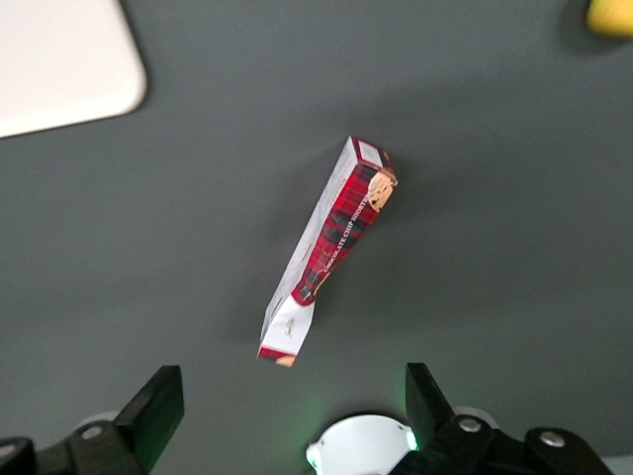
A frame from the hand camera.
- How far is the point at (509, 250) from the point at (596, 319) (inches)?
= 6.7
- What is the depth value of the point at (472, 388) (inches)?
= 21.0
- Which one is more in the foreground, the point at (19, 435) or the point at (596, 319)?
= point at (596, 319)
- What's the range from the camera to the point at (123, 350) (inches)?
= 18.5
- Identify whichever of the point at (509, 250) and the point at (333, 364) lies farther from the camera.
= point at (333, 364)
